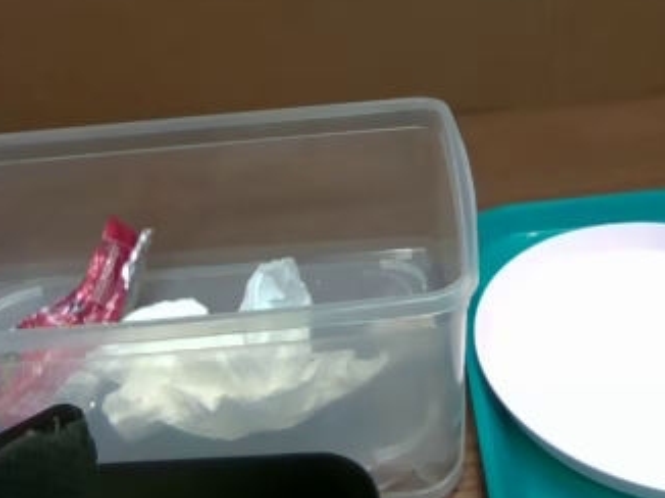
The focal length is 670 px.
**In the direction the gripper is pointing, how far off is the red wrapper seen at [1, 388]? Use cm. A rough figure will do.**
11 cm.

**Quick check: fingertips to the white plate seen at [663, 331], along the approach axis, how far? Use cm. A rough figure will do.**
21 cm.

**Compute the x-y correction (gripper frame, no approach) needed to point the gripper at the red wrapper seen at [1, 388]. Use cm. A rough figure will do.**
15 cm left and 9 cm down.

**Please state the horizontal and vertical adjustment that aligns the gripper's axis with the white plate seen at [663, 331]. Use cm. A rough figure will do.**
13 cm right and 13 cm down.

